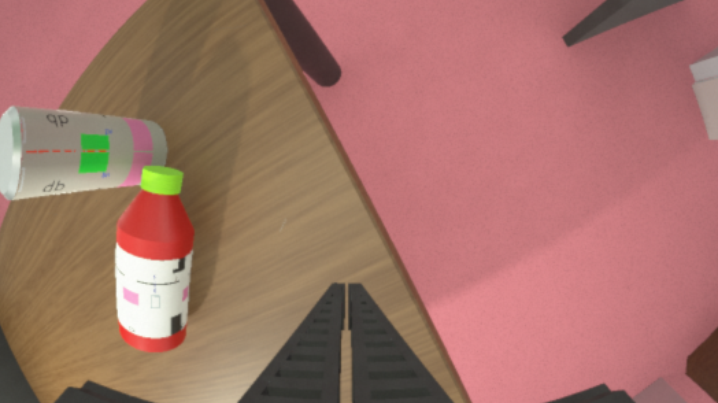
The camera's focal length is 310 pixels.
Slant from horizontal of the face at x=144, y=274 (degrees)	31
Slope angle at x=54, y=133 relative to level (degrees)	90
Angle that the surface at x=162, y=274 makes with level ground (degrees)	56
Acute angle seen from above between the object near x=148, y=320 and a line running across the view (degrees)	74
